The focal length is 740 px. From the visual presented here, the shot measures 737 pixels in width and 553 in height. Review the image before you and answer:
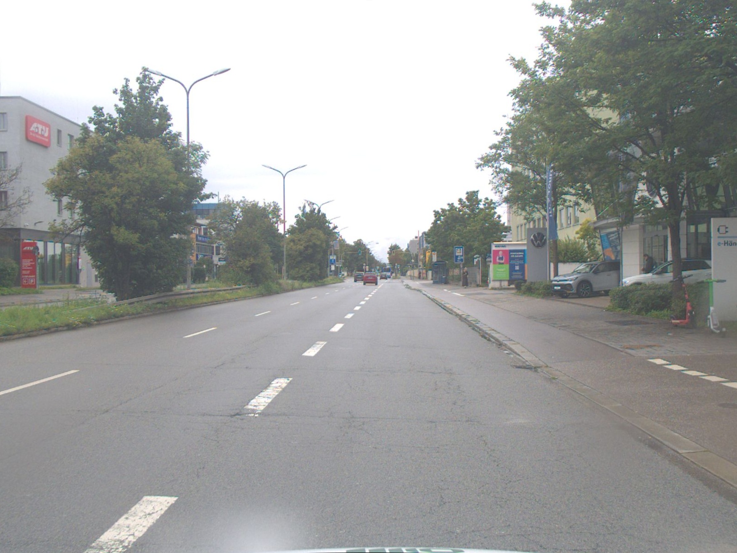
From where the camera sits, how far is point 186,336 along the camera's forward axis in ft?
57.3

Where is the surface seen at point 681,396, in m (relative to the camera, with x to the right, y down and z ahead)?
(3.94, 1.44, 9.38)

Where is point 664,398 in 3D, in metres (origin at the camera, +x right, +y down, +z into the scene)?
(3.71, 1.46, 9.33)

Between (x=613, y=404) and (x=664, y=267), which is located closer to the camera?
(x=613, y=404)

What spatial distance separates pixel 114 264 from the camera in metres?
25.3

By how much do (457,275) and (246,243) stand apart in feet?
115

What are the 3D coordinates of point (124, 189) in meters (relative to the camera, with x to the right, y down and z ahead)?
(-7.81, -2.65, 23.79)

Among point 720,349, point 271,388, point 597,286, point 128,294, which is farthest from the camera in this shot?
point 597,286

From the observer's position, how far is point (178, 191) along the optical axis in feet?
88.1

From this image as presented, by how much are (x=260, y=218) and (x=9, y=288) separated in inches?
734

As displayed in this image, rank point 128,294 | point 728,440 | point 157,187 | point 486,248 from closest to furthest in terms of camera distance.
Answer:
point 728,440 < point 128,294 < point 157,187 < point 486,248

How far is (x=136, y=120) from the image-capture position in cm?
2709

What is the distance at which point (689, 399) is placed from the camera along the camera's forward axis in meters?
9.19

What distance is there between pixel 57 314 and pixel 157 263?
28.4 feet

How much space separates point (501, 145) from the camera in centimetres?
4151

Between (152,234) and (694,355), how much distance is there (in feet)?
63.2

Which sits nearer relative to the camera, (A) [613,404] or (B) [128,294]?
(A) [613,404]

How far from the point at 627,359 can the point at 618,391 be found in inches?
134

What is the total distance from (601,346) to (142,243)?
17.2 meters

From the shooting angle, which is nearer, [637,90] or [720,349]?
[720,349]

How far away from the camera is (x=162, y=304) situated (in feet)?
91.5

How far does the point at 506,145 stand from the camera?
41.2m

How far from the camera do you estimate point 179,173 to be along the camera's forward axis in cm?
2795
